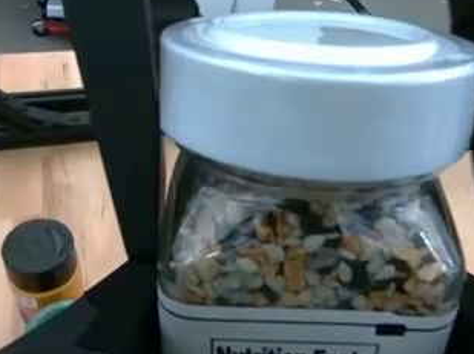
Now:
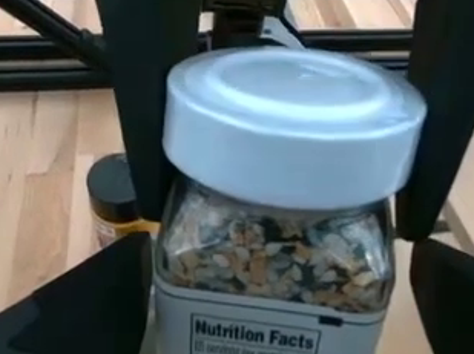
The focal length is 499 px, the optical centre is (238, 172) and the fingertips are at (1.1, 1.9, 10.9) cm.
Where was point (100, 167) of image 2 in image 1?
[17, 236]
